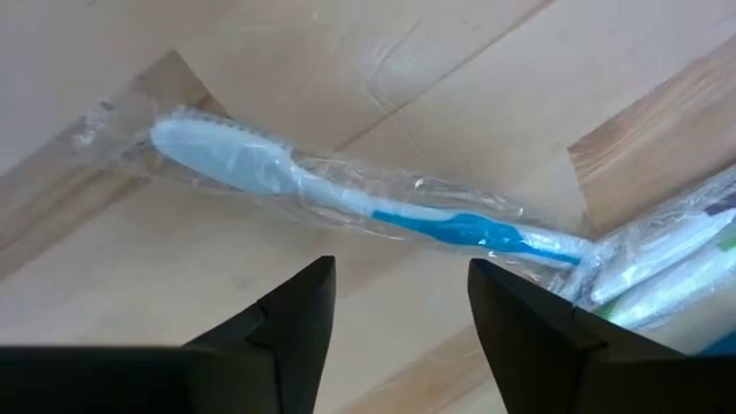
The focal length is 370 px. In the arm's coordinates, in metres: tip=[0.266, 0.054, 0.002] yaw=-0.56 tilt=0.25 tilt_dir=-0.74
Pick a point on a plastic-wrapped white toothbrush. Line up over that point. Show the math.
Plastic-wrapped white toothbrush: pixel (344, 197)
Going straight down, the gripper lands at: (390, 248)
Error right in the image ≈ -0.015 m
Error up in the image ≈ 0.019 m
Image right, in the arm's axes = (cos(yaw), sin(yaw)) = (cos(-0.56), sin(-0.56)) = (0.847, -0.531)
Image up, in the arm's axes = (-sin(yaw), cos(yaw)) = (0.531, 0.847)
Move = error right · image right + error up · image up = -0.015 · (0.847, -0.531) + 0.019 · (0.531, 0.847) = (-0.003, 0.024) m
Goal = tip + move = (0.266, 0.054) + (-0.003, 0.024) = (0.263, 0.078) m
Distance to move = √((-0.003)² + 0.024²) = 0.024 m
Already lined up (within 0.02 m)? 0.024 ≥ 0.02, so no
